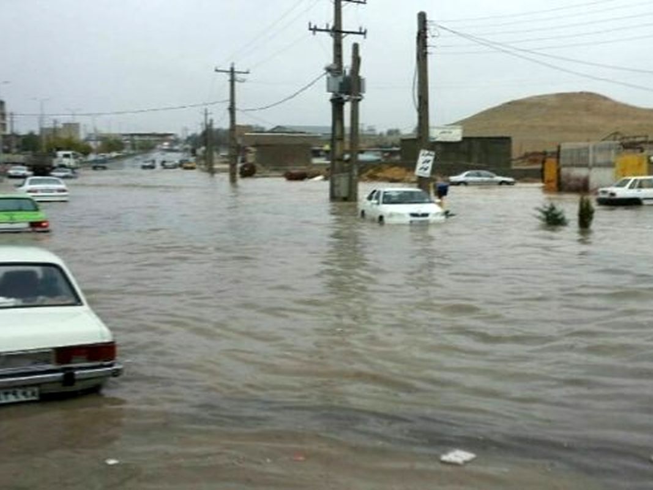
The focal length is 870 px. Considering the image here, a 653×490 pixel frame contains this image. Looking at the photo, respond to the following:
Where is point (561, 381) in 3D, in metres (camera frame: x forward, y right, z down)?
(7.71, 2.07, 1.20)

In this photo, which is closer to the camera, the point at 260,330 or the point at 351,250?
the point at 260,330

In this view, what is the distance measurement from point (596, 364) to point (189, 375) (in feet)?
12.7

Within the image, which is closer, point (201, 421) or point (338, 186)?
point (201, 421)

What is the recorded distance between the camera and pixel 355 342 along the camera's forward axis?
31.3ft

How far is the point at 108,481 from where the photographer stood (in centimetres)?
514

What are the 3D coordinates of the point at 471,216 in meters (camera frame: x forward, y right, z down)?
(31.55, 5.24, -1.03)

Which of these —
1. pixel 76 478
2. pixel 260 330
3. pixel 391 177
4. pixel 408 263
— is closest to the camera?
pixel 76 478

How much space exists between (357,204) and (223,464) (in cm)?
3365

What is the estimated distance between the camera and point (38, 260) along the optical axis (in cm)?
764

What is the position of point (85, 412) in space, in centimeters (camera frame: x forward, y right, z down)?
(663, -184, 128)

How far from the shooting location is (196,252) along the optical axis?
63.8ft

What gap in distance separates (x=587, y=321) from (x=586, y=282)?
3658 mm

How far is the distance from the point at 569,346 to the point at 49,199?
34.1m

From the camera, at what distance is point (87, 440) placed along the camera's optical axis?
6.00m

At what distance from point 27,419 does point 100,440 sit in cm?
74

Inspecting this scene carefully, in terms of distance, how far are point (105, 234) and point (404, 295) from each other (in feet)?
44.6

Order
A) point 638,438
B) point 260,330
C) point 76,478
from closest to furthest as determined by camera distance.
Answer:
point 76,478
point 638,438
point 260,330

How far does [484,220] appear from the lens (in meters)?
29.8

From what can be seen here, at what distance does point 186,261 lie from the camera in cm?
1774

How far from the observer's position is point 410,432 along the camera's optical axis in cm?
620

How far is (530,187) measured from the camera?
194 feet

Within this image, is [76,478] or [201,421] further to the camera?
[201,421]
